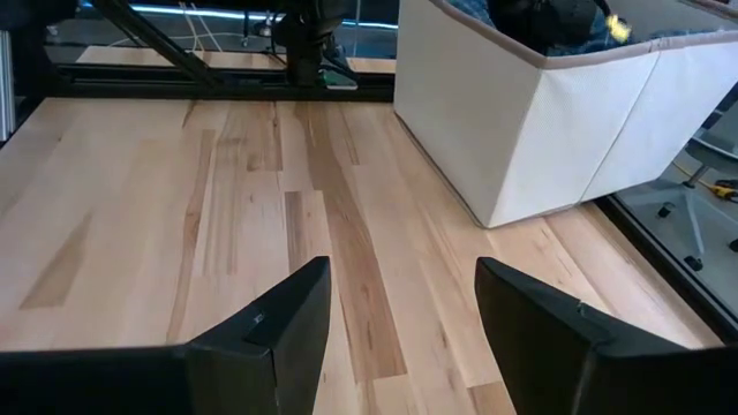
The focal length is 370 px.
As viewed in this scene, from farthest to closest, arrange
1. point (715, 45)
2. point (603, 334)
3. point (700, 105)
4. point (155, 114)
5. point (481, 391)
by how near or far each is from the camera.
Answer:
point (155, 114), point (700, 105), point (715, 45), point (481, 391), point (603, 334)

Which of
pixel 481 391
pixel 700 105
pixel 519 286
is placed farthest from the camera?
pixel 700 105

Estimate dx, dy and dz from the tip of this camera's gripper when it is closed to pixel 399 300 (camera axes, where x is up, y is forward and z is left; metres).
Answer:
(-0.067, 0.240, -0.011)

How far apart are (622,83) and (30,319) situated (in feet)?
1.759

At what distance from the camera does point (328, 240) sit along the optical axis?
393 millimetres

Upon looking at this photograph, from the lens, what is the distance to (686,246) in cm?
178.2

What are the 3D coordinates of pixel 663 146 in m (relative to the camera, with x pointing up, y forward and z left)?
(0.076, 0.452, -0.351)

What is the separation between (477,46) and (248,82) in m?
0.384

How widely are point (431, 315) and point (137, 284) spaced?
0.263m

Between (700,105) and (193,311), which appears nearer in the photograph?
(193,311)

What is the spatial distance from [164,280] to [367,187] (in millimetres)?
241

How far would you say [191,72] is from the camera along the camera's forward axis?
55.2 cm

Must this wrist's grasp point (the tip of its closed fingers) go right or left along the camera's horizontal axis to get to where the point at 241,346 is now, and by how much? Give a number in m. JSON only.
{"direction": "left", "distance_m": 0.031}

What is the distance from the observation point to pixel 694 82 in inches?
14.94

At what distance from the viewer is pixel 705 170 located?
77.05 inches

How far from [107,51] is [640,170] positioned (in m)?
0.843

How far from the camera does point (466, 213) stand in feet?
1.480

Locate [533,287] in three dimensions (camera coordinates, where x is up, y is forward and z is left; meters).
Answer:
(-0.018, 0.084, -0.035)

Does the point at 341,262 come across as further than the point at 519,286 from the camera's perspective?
Yes

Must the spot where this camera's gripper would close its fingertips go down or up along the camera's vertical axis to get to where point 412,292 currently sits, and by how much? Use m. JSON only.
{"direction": "down", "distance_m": 0.061}

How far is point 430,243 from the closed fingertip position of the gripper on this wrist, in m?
0.302

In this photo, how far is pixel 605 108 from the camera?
0.353 metres

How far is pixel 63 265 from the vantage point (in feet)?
1.080

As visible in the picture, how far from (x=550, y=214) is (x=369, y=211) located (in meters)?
0.232

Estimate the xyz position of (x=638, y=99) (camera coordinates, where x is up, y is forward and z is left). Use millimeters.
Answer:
(107, 362, -256)

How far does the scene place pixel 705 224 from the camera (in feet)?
6.385

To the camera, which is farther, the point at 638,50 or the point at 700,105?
the point at 700,105
